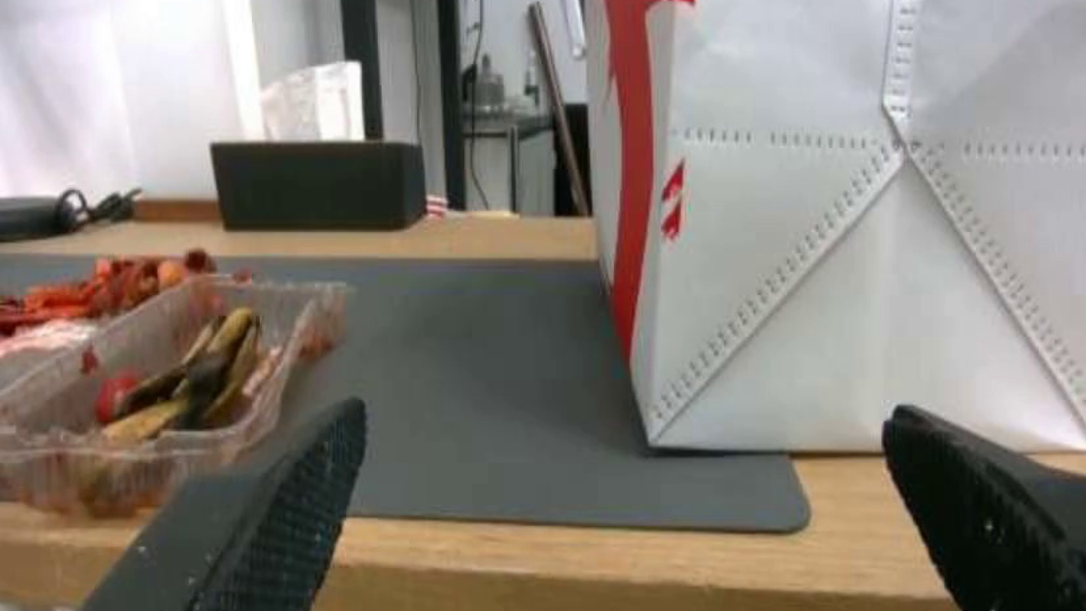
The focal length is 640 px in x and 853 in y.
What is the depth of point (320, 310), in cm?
36.2
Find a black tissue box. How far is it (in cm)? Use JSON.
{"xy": [293, 184], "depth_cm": 73.5}
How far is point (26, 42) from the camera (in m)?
0.834
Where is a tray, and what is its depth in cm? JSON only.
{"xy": [40, 443], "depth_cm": 21.1}
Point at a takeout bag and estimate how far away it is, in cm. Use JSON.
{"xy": [883, 135], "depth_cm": 24.1}
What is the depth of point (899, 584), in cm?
18.5
